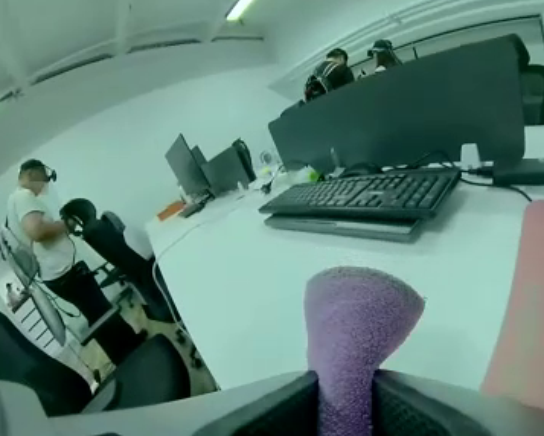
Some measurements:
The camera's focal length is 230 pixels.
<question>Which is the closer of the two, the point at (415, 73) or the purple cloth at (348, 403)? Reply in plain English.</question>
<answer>In this photo, of the point at (415, 73) and the purple cloth at (348, 403), the one closer to the camera is the purple cloth at (348, 403).</answer>
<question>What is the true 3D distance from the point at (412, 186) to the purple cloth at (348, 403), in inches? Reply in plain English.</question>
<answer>Straight-line distance, the point at (412, 186) to the purple cloth at (348, 403): 12.3 inches.</answer>
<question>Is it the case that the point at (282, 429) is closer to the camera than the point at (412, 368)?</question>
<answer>Yes.</answer>
